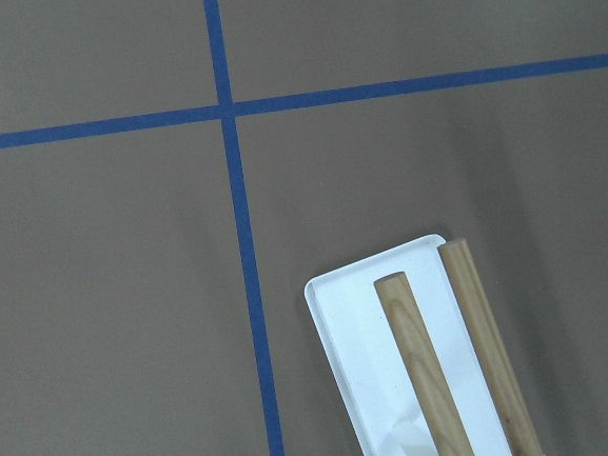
The estimated depth of the spot at pixel <304, 256> from the camera is 34.4cm.
distance from the spot at pixel <304, 256> to the white tray at <360, 340> is roughly 7.1cm
From the viewpoint of this photo, the spot at pixel <15, 242> is 33.3cm away.
The spot at pixel <135, 131> lies at a distance from the spot at pixel <374, 272> of about 19.4cm.
The distance of the spot at pixel <238, 198> from the spot at pixel <15, 242> is about 15.5cm.
The real-world distance between the spot at pixel <112, 18> and the spot at pixel <361, 318> is approximately 27.3cm.
The camera is separated from the white tray at <360, 340> by 34.2cm.
